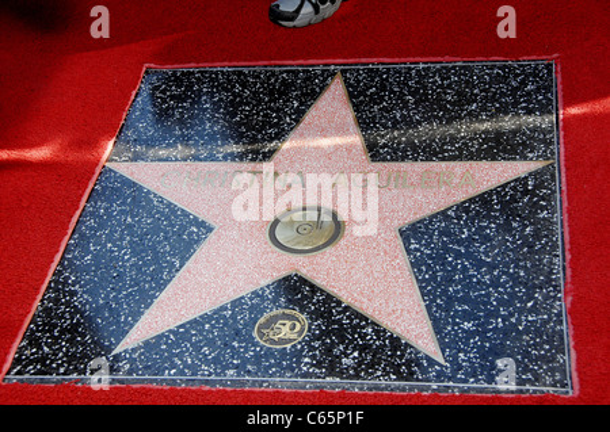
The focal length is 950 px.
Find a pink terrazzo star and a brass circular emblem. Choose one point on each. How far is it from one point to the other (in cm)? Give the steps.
Pink terrazzo star: at (332, 266), depth ≈ 168.4 cm
Brass circular emblem: at (305, 230), depth ≈ 174.2 cm
Offset in the image plane ≈ 7.8 cm
Depth offset = 174.2 - 168.4 = 5.8 cm
Distance = sqrt(offset in the image plane^2 + depth offset^2) = sqrt(7.8^2 + 5.8^2) = 9.7 cm
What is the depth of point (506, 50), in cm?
207.8
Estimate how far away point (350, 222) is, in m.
1.743
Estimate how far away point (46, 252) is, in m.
1.776
